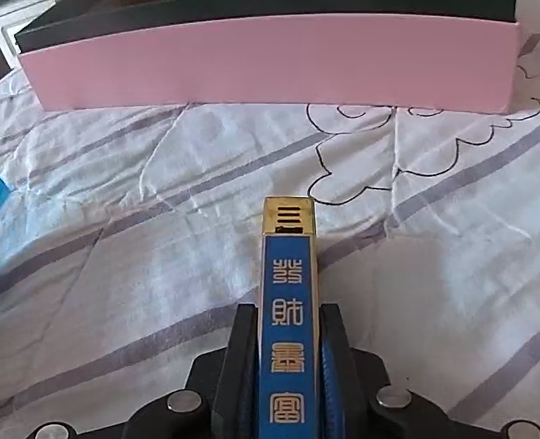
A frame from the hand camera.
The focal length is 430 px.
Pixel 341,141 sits 17.9 cm from the camera.
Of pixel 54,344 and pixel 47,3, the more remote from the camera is pixel 47,3.
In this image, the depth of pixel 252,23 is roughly 18.0 cm.
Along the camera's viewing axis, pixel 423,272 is 12.8 cm out.
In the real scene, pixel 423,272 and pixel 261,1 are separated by 13.1 cm, point to point.
